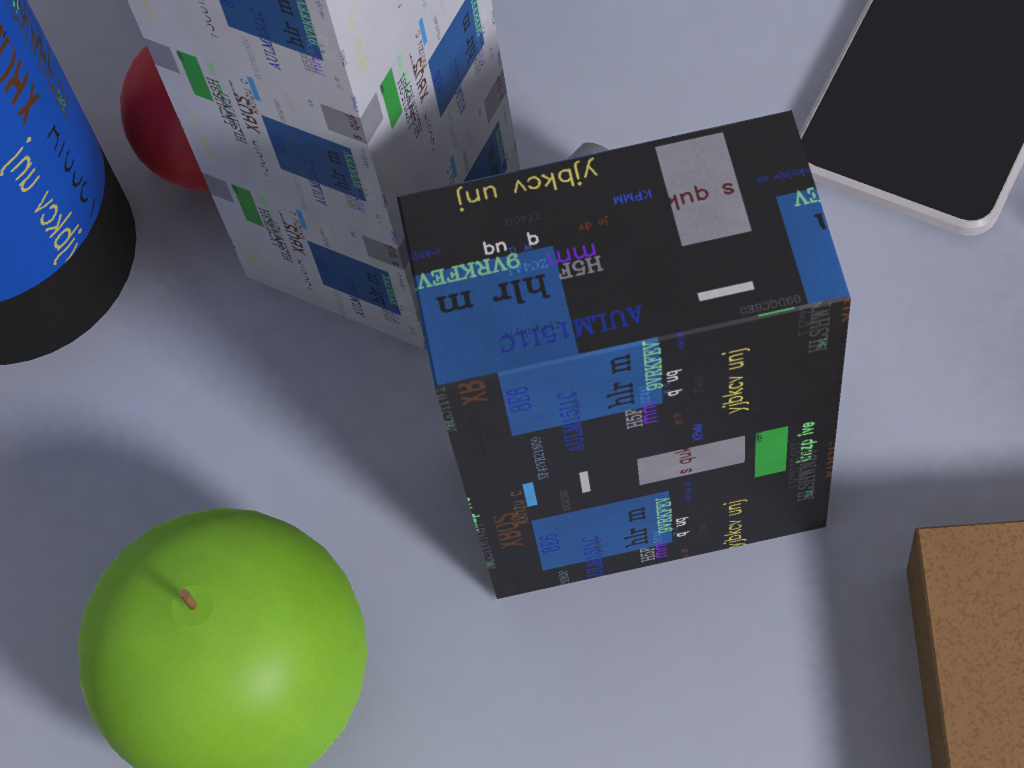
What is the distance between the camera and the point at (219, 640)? 0.558 m
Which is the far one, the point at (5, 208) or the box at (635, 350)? the point at (5, 208)
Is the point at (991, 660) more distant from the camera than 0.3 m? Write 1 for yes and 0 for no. 1
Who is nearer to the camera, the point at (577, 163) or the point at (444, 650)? the point at (577, 163)
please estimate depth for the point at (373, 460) 0.662 m
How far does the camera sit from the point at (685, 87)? 0.715 m
